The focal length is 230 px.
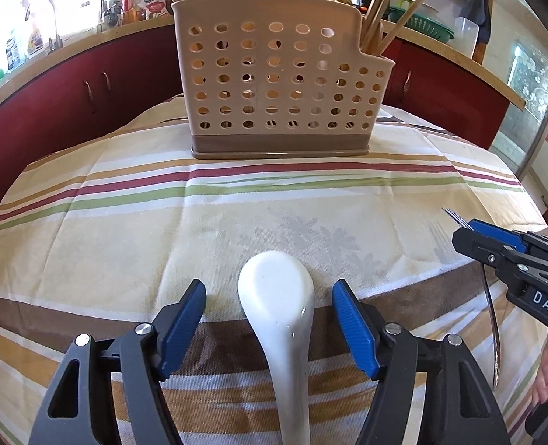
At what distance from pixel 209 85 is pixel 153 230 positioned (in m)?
0.120

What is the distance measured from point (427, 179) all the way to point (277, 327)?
0.739ft

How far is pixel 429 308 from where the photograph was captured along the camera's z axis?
0.391ft

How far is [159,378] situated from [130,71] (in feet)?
2.527

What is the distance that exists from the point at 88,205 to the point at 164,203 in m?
0.087

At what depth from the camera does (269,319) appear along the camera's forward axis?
98 mm

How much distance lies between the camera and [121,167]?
193mm

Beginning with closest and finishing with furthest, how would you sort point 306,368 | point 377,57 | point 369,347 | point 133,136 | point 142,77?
point 369,347 → point 306,368 → point 377,57 → point 133,136 → point 142,77

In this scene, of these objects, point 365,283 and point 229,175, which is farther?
point 229,175

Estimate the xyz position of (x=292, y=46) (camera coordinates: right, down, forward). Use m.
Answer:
(0.014, -0.129, 0.129)

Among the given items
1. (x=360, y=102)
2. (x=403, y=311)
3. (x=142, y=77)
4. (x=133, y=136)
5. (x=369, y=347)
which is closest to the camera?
(x=369, y=347)

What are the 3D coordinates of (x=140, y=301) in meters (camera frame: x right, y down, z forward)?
(-0.081, 0.048, 0.115)

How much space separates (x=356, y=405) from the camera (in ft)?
0.278

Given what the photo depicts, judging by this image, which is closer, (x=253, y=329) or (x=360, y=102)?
(x=253, y=329)

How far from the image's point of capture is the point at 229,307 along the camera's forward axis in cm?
11.9

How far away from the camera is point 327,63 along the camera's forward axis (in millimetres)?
143

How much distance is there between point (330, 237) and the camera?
0.153m

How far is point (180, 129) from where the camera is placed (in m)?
0.239

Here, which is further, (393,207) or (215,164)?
(215,164)

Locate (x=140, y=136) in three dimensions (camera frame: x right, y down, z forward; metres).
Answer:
(-0.165, -0.107, 0.232)

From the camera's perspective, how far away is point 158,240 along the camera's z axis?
0.468ft

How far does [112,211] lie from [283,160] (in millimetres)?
160
